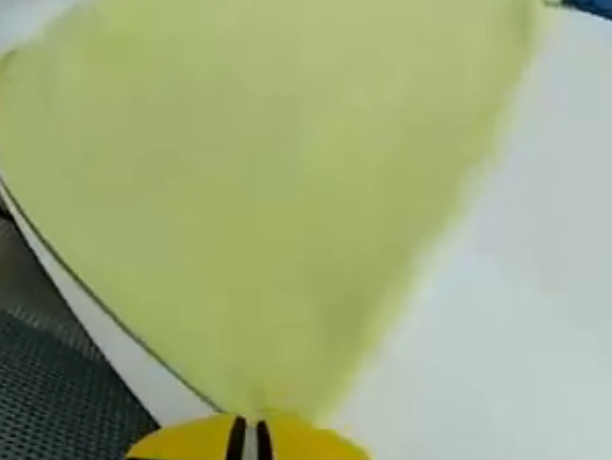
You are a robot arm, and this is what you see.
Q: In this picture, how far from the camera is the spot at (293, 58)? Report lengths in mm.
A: Its depth is about 196 mm.
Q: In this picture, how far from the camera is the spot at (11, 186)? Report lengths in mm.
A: Its depth is about 204 mm.
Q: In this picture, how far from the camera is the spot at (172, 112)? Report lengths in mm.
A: Its depth is about 196 mm.
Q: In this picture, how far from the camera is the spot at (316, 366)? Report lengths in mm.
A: Its depth is about 129 mm.
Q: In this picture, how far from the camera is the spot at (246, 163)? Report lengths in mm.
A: Its depth is about 172 mm.
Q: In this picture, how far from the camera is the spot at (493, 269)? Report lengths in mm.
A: Its depth is about 134 mm.
